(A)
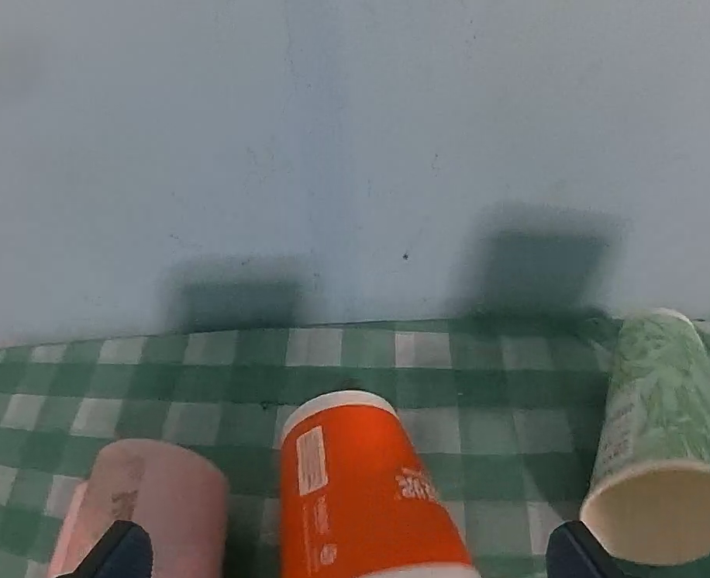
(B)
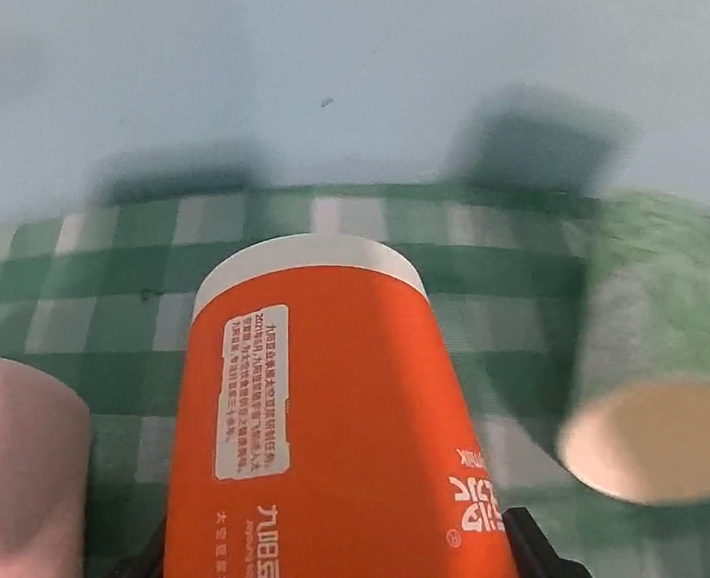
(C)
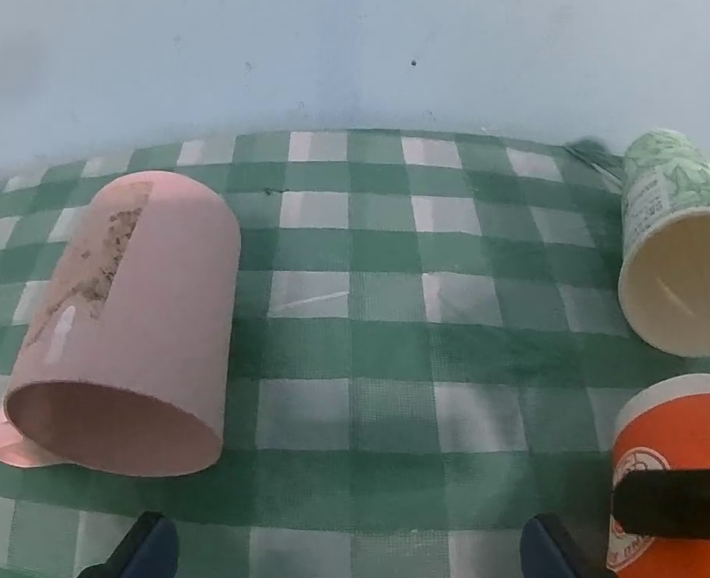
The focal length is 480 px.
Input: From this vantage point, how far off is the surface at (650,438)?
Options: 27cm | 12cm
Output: 12cm
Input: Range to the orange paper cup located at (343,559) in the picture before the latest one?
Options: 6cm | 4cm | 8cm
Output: 6cm
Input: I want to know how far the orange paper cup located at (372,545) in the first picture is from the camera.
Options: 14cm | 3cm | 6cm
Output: 14cm
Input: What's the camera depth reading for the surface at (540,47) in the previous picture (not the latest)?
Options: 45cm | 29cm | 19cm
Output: 19cm
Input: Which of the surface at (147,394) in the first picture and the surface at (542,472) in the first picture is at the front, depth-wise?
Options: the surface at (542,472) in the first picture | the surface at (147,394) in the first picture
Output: the surface at (542,472) in the first picture
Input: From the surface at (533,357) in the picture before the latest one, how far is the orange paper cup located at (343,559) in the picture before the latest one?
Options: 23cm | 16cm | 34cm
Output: 16cm
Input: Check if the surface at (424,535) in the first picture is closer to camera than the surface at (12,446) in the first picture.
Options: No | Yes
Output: Yes
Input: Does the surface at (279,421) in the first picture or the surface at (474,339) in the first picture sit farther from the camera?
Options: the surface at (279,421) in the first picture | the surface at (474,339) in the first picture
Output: the surface at (474,339) in the first picture
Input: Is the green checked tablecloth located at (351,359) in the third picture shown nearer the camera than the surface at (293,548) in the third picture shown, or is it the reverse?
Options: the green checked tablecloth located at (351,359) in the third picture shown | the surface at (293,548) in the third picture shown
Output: the surface at (293,548) in the third picture shown
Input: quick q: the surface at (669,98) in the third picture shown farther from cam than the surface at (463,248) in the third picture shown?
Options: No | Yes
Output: Yes
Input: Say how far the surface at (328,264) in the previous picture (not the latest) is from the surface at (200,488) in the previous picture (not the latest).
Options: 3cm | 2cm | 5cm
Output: 5cm
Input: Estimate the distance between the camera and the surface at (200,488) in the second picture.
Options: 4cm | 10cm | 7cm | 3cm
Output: 7cm
